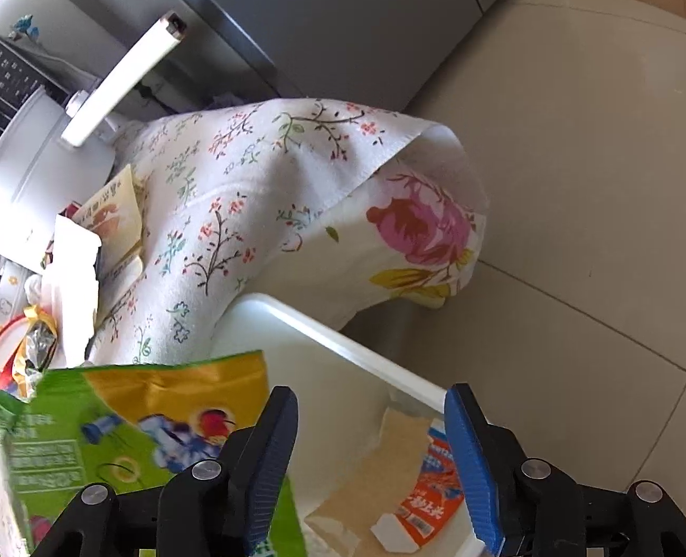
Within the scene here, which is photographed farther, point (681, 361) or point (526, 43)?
point (526, 43)

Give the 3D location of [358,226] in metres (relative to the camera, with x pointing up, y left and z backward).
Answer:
(0.037, -0.011, -0.279)

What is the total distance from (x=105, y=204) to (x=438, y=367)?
0.397m

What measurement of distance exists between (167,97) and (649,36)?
1104mm

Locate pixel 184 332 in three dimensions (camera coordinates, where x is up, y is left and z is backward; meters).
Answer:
(-0.031, 0.094, -0.219)

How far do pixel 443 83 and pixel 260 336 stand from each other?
1.888ft

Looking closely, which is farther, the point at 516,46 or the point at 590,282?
the point at 516,46

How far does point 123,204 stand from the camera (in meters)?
0.311

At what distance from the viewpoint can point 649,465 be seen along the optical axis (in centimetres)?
26.6

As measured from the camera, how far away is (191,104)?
91.0cm

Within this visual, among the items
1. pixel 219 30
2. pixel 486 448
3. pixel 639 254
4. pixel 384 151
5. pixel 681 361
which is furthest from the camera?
pixel 219 30

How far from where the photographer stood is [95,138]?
44.7 cm

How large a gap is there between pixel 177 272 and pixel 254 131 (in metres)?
0.108

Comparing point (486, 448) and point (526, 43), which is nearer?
point (486, 448)

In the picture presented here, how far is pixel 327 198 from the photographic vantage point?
261 mm

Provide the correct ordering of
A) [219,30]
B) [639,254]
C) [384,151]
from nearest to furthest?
[384,151]
[639,254]
[219,30]

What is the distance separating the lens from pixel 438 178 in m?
0.341

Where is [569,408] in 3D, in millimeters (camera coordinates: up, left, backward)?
(-133, -230, -339)

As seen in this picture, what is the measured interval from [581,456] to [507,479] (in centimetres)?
35.6

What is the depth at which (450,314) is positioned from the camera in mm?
456

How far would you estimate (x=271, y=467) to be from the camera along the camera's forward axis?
0.073 meters

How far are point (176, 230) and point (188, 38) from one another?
0.426 metres

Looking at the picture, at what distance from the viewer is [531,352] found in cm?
38.6
